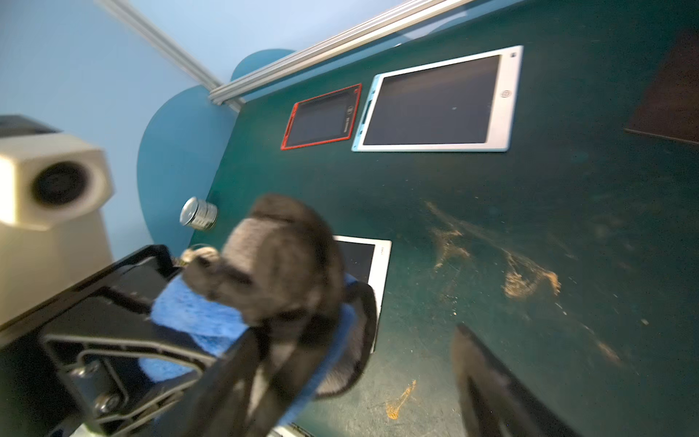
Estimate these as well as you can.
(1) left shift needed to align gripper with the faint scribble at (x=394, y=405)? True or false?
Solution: False.
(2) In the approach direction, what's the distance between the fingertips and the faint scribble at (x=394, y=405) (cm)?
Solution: 11.7 cm.
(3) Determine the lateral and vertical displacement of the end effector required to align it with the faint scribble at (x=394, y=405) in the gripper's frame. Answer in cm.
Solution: 5.7 cm right and 27.7 cm down.
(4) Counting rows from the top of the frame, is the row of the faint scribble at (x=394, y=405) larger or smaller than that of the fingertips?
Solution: Larger.
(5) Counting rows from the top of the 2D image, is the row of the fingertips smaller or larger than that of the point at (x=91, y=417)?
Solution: Smaller.
